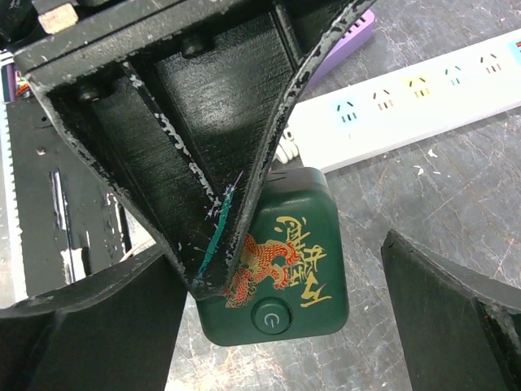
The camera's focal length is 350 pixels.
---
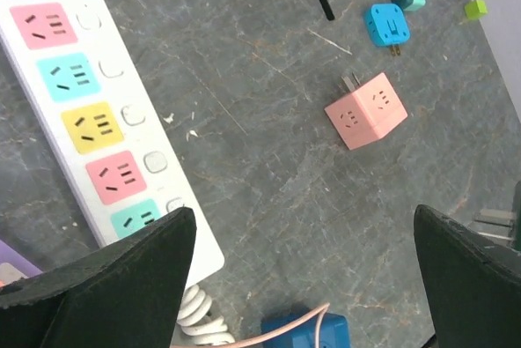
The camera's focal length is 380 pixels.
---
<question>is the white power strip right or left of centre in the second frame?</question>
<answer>left</answer>
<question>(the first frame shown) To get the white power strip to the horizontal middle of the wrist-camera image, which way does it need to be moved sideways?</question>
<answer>left</answer>
